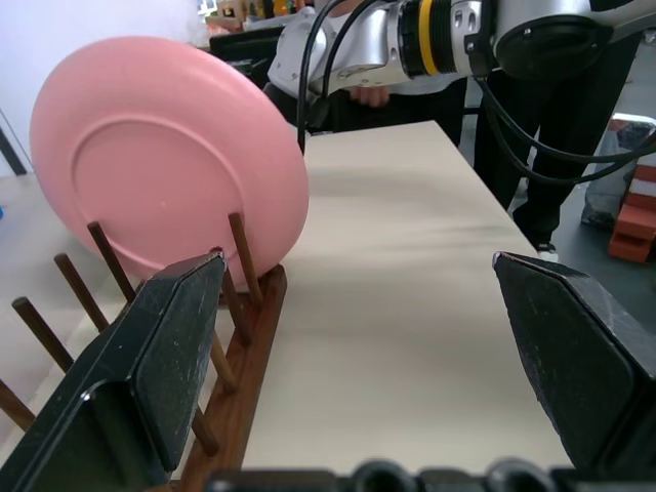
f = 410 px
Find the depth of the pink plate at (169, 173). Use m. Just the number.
0.266
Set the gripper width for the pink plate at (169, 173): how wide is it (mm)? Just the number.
189
